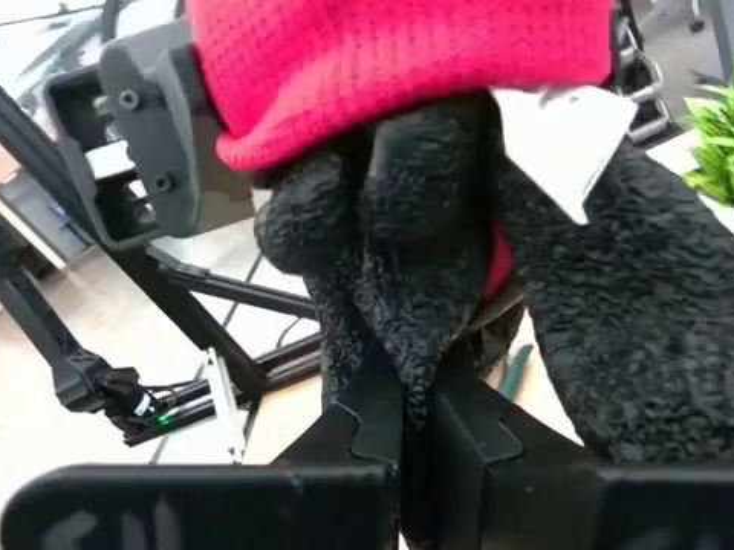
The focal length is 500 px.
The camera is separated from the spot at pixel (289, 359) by 71 cm.
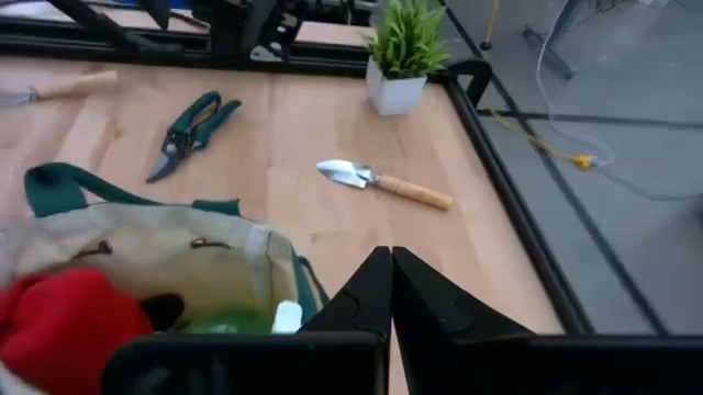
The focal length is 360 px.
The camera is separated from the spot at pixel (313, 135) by 50 cm.
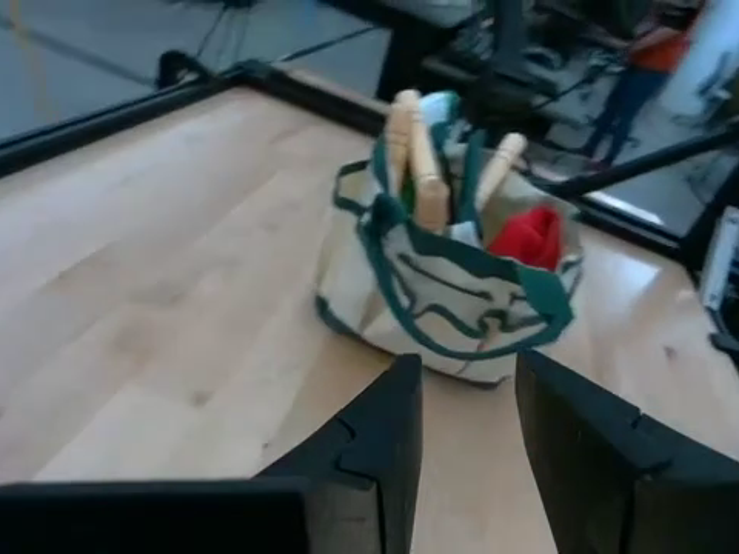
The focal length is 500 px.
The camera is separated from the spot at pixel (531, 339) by 25 cm.
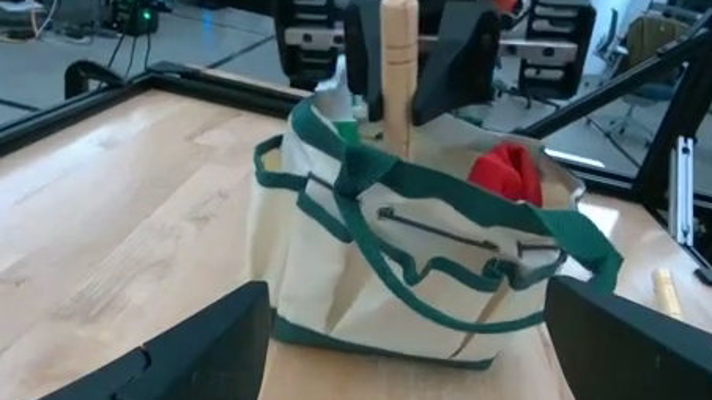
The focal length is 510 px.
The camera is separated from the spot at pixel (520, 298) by 26 cm.
